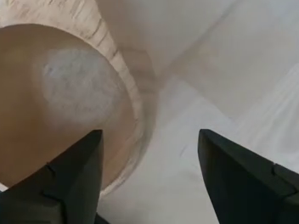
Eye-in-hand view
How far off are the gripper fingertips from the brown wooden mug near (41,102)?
3.8 inches
